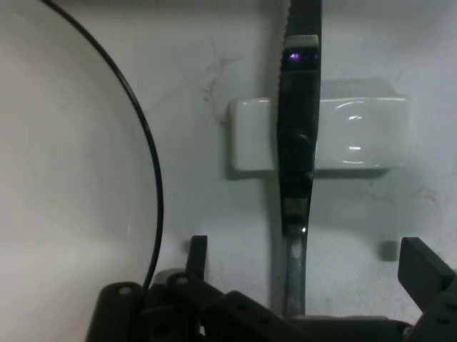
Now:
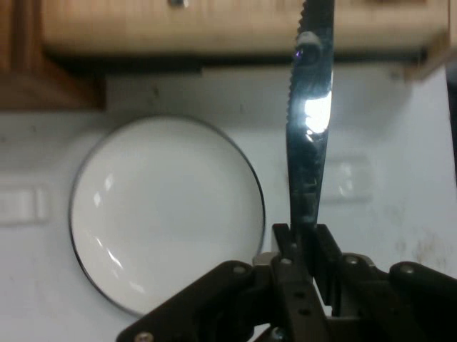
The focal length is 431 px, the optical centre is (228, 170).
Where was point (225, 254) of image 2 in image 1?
[86, 269]
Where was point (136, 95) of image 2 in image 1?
out of view
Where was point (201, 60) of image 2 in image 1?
out of view
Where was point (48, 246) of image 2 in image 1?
out of view
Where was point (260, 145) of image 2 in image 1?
[167, 46]
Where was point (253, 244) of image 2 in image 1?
[144, 255]
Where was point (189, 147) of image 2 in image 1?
[3, 40]
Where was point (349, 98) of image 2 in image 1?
out of view
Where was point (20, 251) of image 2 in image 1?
out of view
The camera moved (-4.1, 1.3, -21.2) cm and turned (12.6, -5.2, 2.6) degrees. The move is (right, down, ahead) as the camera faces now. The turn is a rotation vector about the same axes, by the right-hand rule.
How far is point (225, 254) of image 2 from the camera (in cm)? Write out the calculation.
In image 1: (86, 269)
Lens distortion: small
With the camera's turn undone = (86, 269) rotated by (-12.6, 5.2, -2.6) degrees = (126, 378)
Parallax in y = 378 − 254 = 124 px
Pixels from centre = 378 − 170 = 208 px
Depth = (focal length × move down − pixels from centre × move ahead) / parallax = (431 × 1.3 − 208 × (-21.2)) / 124 = (560.3 − (-4409.6)) / 124 = 4969.9 / 124 = 40.1 cm
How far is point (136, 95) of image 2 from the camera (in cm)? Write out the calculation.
In image 1: out of view, so can't triangulate
Depth ≈ 42.1 cm
